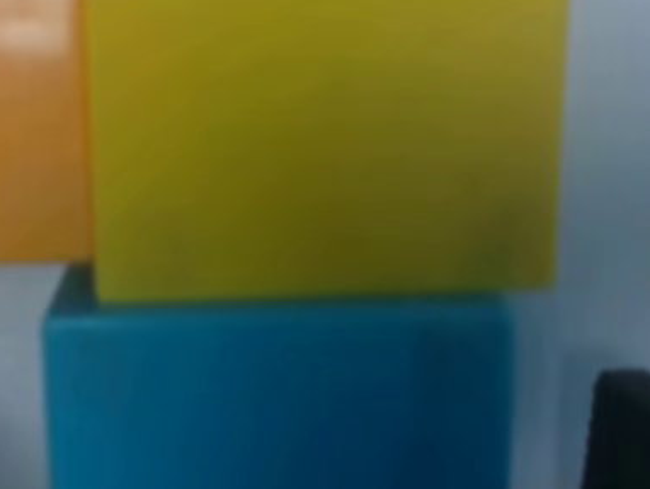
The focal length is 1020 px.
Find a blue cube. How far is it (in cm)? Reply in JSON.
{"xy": [278, 437], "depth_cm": 9.4}
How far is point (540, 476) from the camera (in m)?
0.13
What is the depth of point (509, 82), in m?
0.09
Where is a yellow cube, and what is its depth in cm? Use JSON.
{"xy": [329, 53], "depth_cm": 9.0}
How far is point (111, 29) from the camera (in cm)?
8.8
